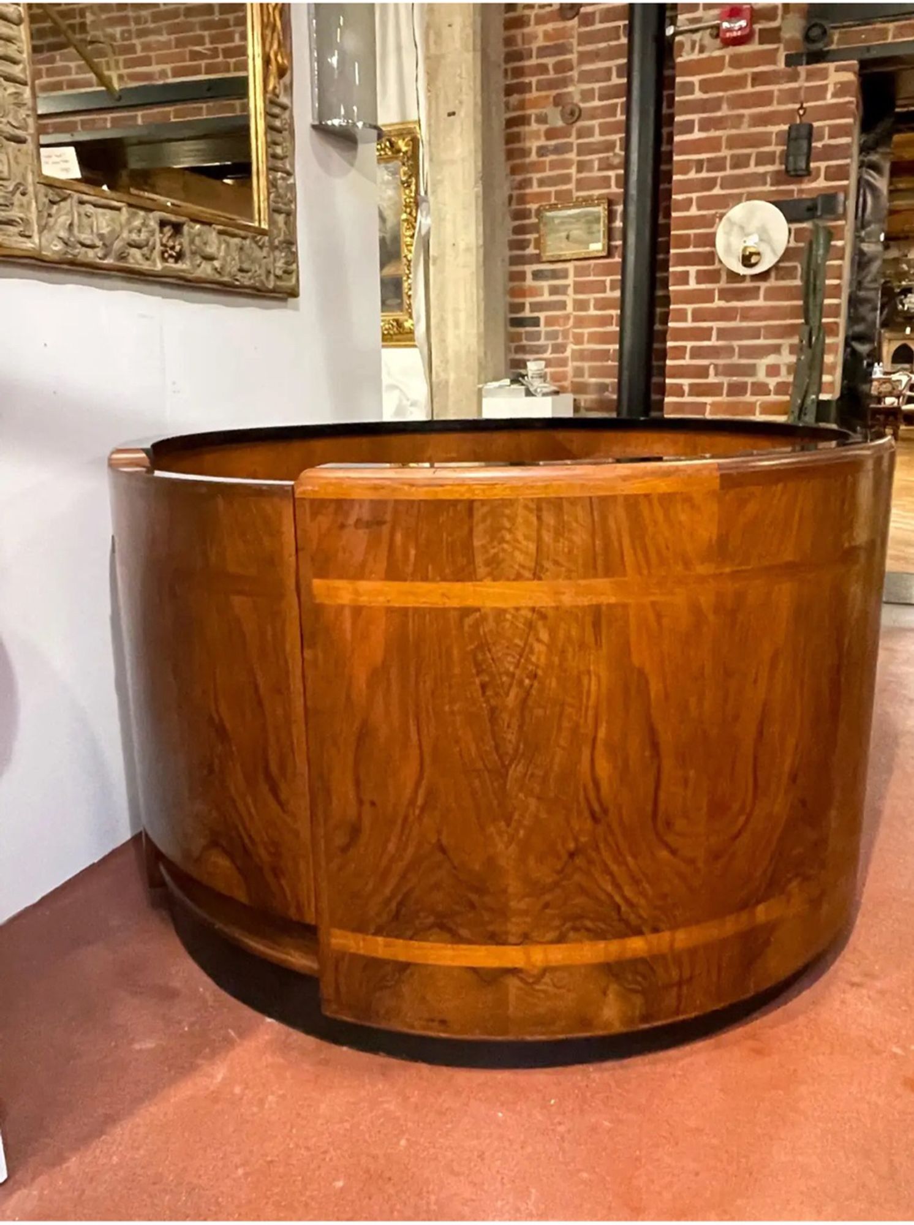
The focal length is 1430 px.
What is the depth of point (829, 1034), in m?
3.219
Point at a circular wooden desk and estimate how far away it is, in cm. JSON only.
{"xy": [508, 707], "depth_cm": 303.6}
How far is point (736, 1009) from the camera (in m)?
3.225
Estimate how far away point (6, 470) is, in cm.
347.4
